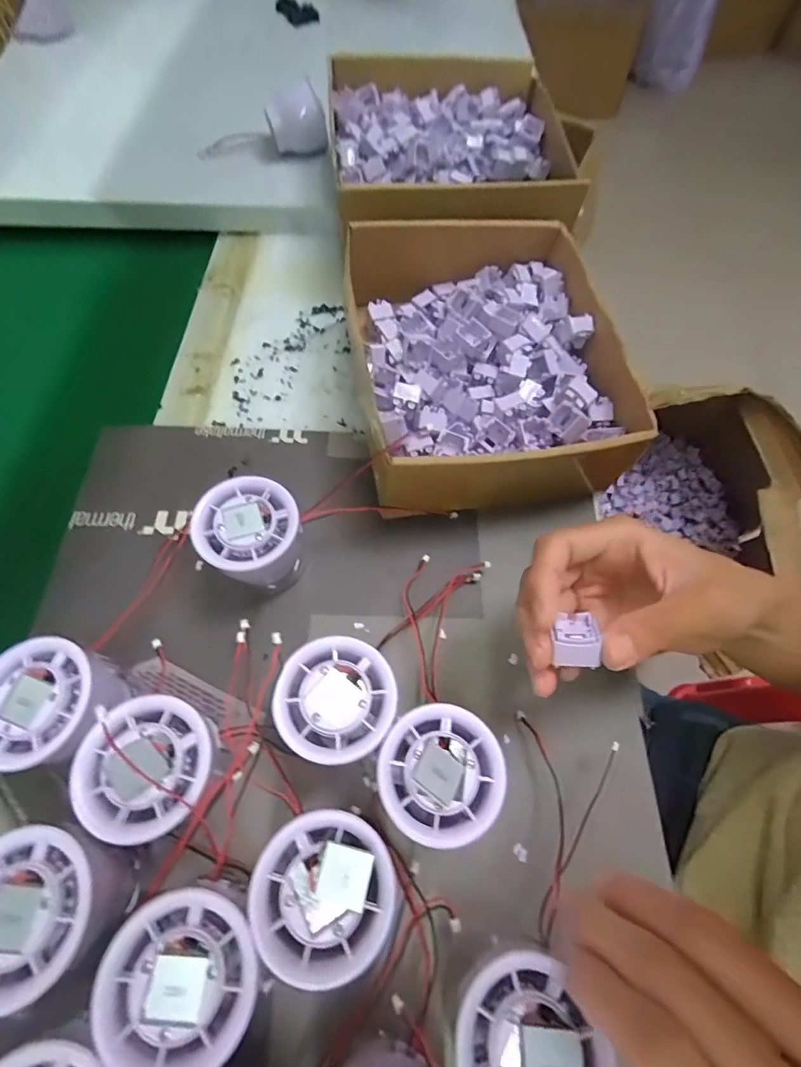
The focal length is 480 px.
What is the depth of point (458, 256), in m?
0.306
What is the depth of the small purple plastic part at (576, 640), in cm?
20.1
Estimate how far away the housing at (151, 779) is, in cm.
23.2
